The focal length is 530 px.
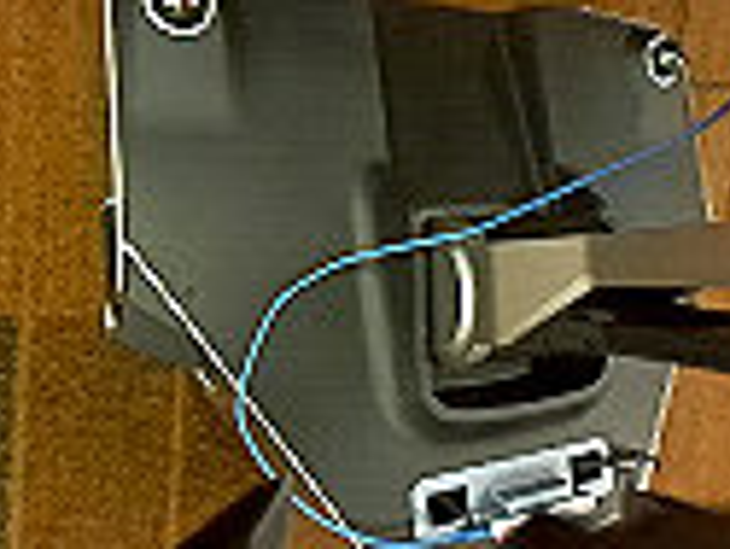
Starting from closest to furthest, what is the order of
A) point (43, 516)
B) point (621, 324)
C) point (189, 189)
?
1. point (621, 324)
2. point (189, 189)
3. point (43, 516)

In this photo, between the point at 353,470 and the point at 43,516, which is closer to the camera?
the point at 353,470

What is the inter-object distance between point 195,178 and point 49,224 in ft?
1.078

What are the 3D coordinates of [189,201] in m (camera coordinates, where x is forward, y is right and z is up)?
(0.424, -0.140, 0.058)

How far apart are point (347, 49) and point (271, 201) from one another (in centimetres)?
15.6

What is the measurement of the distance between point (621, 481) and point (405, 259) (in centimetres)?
31.1

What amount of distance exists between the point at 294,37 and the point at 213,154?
0.128 metres

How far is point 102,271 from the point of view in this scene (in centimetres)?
66.4

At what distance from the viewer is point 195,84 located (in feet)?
1.410

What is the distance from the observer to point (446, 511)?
1.520 ft

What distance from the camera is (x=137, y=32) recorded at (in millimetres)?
416

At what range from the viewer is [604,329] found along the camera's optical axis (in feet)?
1.023

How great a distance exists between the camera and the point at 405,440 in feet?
1.508

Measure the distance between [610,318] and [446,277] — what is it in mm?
130

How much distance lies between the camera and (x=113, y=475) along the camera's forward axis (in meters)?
0.668

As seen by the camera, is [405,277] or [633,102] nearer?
[405,277]

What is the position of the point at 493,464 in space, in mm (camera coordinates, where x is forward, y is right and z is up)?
(484, 118, -174)

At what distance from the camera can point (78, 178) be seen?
2.147ft

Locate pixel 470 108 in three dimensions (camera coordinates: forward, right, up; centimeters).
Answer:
(54.9, 10.9, 17.3)

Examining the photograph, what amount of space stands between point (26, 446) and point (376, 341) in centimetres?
47.7

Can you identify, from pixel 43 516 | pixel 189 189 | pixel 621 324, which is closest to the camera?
pixel 621 324

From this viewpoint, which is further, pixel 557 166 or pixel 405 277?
pixel 557 166

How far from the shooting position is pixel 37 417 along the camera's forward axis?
0.640m
